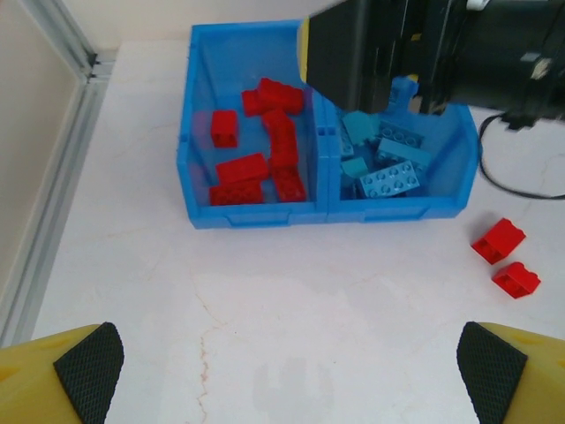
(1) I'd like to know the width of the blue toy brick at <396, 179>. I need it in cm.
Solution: 3.1 centimeters
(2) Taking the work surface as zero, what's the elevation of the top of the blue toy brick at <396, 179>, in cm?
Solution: 5.5 centimeters
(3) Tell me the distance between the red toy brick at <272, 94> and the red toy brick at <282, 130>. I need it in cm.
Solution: 5.6 centimeters
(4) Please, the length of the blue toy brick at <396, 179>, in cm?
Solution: 6.4 centimeters
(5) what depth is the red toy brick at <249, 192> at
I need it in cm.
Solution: 42.7 centimeters
